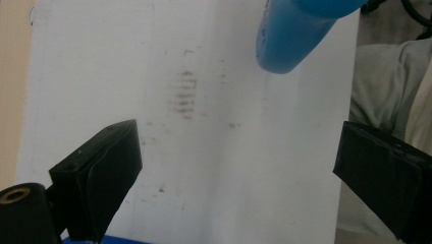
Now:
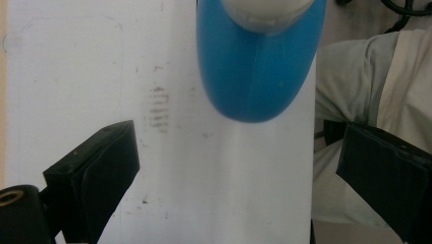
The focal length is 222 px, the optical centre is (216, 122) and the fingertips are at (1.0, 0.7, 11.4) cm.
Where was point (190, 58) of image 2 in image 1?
[222, 44]
